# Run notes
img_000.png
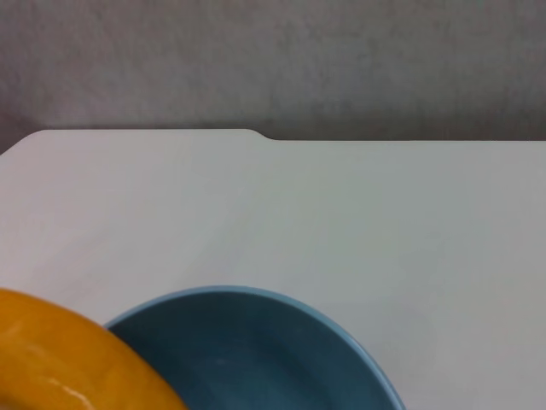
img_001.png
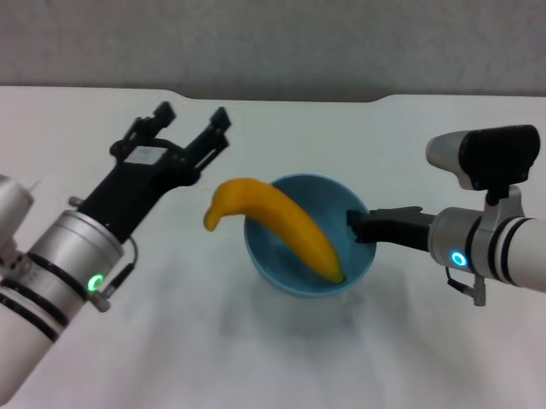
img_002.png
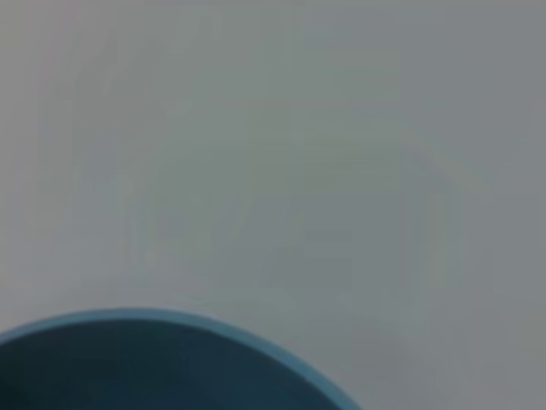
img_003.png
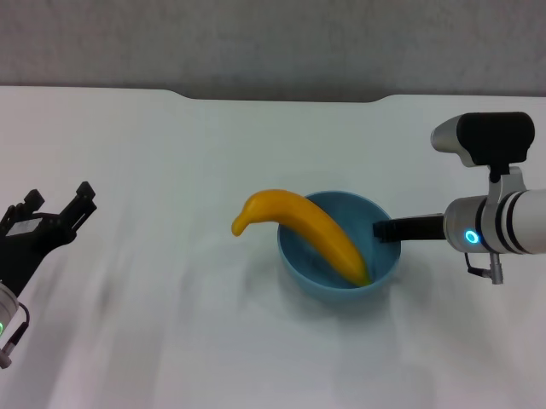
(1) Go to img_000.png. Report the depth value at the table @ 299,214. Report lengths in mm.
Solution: Approximately 444 millimeters.
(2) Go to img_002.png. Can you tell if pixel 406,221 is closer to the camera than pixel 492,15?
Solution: Yes
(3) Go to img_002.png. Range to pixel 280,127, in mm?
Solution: Roughly 327 millimeters.
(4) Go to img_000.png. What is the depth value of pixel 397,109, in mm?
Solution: 500 millimeters from the camera.
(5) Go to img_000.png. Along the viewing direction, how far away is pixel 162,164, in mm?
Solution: Somewhere near 587 millimeters.
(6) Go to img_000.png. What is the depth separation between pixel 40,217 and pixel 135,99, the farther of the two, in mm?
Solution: By about 91 millimeters.
